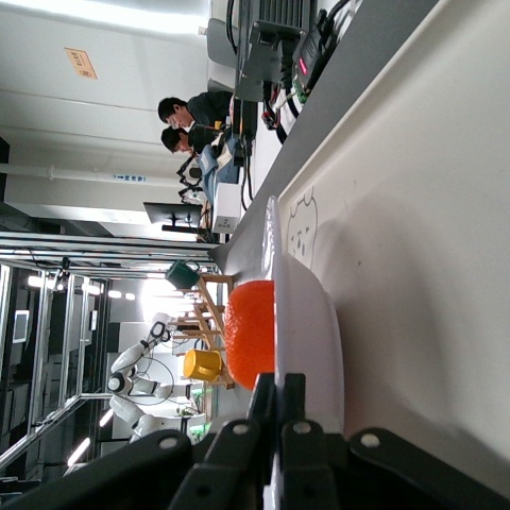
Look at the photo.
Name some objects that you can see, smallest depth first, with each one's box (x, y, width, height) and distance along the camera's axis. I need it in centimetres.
1. orange fruit: [224, 280, 50, 111], 22.3 cm
2. black power adapter: [294, 10, 44, 85], 34.5 cm
3. yellow bucket: [184, 350, 39, 31], 92.4 cm
4. white box: [211, 183, 30, 51], 110.7 cm

